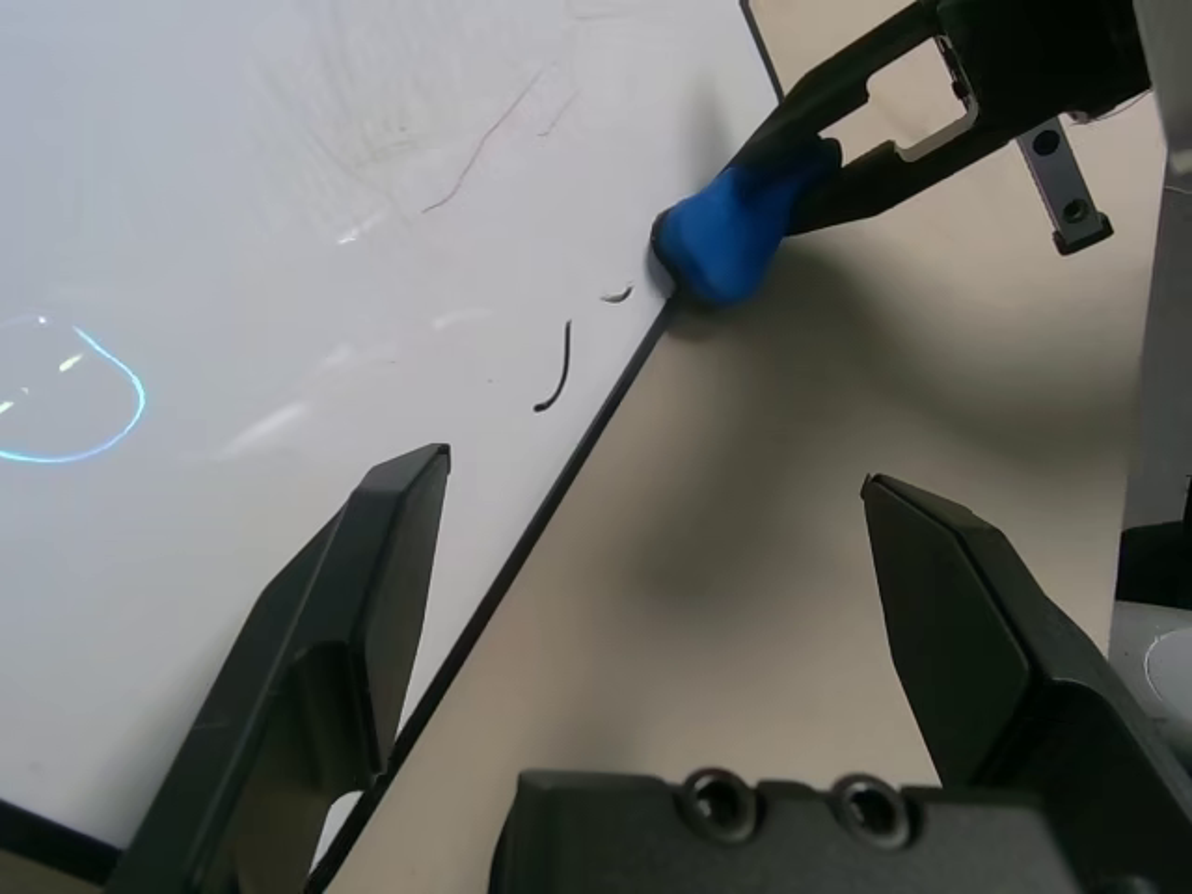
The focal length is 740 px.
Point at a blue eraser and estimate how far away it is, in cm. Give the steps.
Pixel: (717, 241)
Edge pixels: (675, 276), (838, 162)
Span in the image = √((838 - 675)² + (276 - 162)²) = 199 px
True span ≈ 6.7 cm
Distance from the camera = focal length × true span / span in the image = 740 × 6.7 / 199 = 24.9 cm
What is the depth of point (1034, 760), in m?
0.08
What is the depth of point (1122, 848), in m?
0.07
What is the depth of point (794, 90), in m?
0.23
